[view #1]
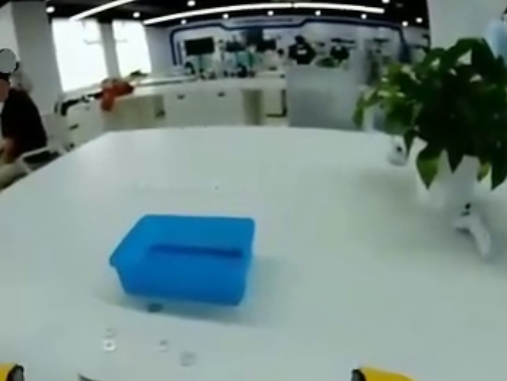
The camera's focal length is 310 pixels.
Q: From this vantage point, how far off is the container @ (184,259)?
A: About 419 mm
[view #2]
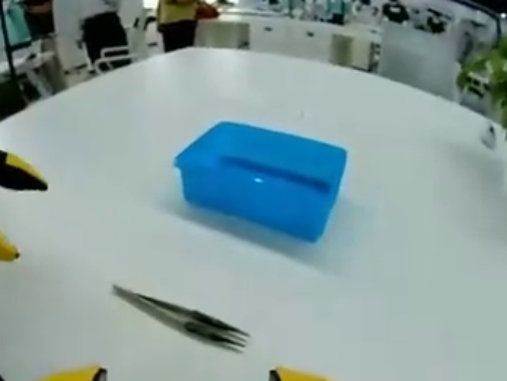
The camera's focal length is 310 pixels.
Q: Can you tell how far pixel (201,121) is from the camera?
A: About 527 mm
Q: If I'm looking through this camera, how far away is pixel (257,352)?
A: About 205 mm
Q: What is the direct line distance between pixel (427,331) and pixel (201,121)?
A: About 460 mm
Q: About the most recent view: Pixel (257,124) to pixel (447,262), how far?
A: About 367 mm
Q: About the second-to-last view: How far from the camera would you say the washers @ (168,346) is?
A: About 283 mm
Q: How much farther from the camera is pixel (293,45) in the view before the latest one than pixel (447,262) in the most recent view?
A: 4677 mm
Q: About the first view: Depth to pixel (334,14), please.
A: About 4751 mm
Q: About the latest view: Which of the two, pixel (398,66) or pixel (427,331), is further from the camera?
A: Pixel (398,66)
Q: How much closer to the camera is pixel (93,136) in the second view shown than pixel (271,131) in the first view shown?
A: 592 mm
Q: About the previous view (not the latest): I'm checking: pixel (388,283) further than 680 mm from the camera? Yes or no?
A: No
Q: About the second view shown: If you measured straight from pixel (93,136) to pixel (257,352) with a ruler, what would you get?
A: About 449 mm
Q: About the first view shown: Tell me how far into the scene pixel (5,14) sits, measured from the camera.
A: About 2385 mm
